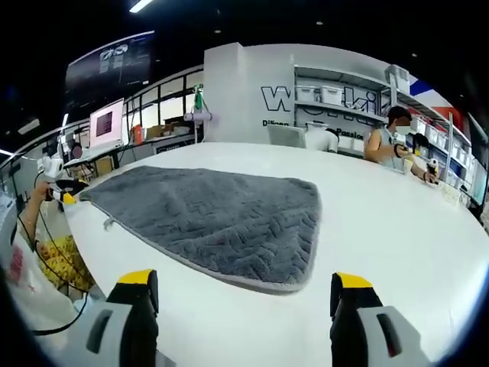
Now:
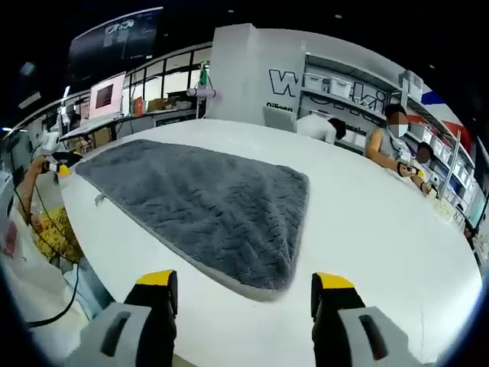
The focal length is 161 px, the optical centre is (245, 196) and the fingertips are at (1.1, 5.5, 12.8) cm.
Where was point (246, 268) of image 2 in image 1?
[265, 270]
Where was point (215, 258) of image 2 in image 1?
[232, 265]
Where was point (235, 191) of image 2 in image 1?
[248, 206]
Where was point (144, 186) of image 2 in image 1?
[152, 208]
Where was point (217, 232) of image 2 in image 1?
[233, 243]
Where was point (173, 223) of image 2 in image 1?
[186, 240]
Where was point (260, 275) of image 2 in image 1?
[280, 272]
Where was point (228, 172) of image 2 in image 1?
[238, 189]
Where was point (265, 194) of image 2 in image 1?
[277, 205]
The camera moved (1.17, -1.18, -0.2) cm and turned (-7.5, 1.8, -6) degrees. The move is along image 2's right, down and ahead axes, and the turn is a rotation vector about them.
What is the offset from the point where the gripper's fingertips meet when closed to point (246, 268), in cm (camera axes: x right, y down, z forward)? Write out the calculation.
Match in image 1: (265, 270)
Lens distortion: too large to triangulate
Depth by eye ≈ 16.1 cm
Right of the camera ≈ 0.1 cm
Down from the camera ≈ 7.7 cm
From the fingertips = (right, down, depth) - fingertips = (0.1, 7.7, 16.1) - (1.1, 5.5, 12.8) = (-1.0, 2.2, 3.3) cm
Would closing now pinch that exact spot? no
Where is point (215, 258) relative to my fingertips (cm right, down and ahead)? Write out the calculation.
Match in image 1: (232, 265)
Lens distortion: too large to triangulate
Depth by eye ≈ 17.1 cm
Right of the camera ≈ -3.4 cm
Down from the camera ≈ 6.9 cm
From the fingertips = (right, down, depth) - fingertips = (-3.4, 6.9, 17.1) - (1.1, 5.5, 12.8) = (-4.5, 1.4, 4.3) cm
Would closing now pinch that exact spot? no
